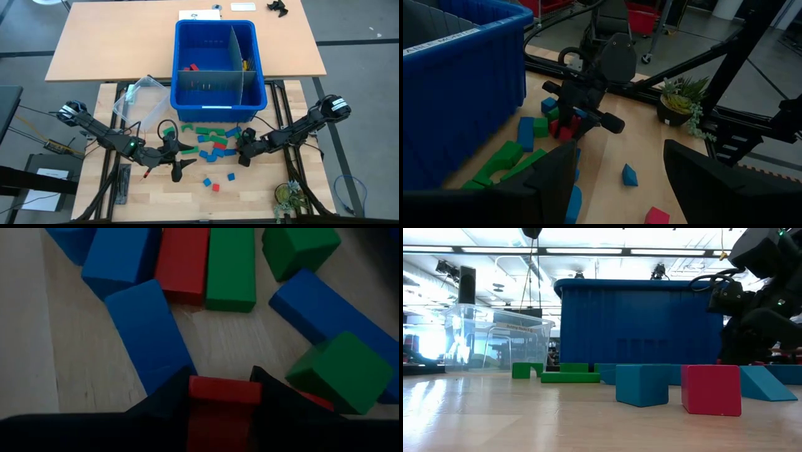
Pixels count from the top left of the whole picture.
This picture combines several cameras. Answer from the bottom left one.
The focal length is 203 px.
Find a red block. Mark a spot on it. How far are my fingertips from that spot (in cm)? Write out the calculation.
Where the fingertips would meet: pixel (220, 375), depth ≈ 10.9 cm
Red block: pixel (224, 391), depth ≈ 7.8 cm
Forward = object depth − fingertip depth = 7.8 − 10.9 = -3.1 cm
Right of the fingertips ≈ -0.1 cm
Down from the fingertips ≈ 0.1 cm
Distance = √(forward² + right² + down²) = √((-3.1)² + (-0.1)² + 0.1²) = 3.1 cm
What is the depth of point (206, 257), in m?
0.130
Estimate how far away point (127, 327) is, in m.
0.106
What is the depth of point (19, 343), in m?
0.120
